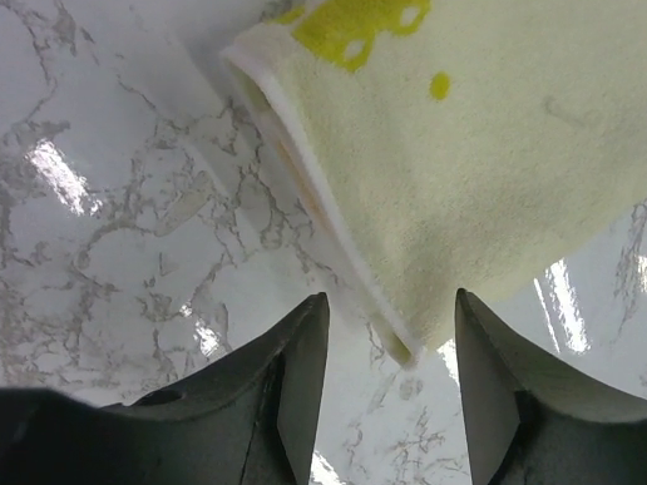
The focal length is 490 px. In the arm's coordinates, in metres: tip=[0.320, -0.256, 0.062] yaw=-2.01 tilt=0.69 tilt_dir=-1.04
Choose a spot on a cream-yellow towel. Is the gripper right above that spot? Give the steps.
Cream-yellow towel: pixel (469, 104)
Going straight down, the gripper lands at: (357, 273)
Error right in the picture ~ 0.046 m
Error up in the picture ~ 0.056 m
Picture right, in the arm's axes = (cos(yaw), sin(yaw)) = (cos(-2.01), sin(-2.01)) = (-0.425, -0.905)
Picture up, in the arm's axes = (-sin(yaw), cos(yaw)) = (0.905, -0.425)
Move = error right * picture right + error up * picture up = 0.046 * (-0.425, -0.905) + 0.056 * (0.905, -0.425) = (0.031, -0.065) m
New position = tip + move = (0.320, -0.256) + (0.031, -0.065) = (0.351, -0.321) m
Distance to move = sqrt(0.031**2 + (-0.065)**2) = 0.072 m
Lined up (within 0.02 m)? 0.072 >= 0.02, so no
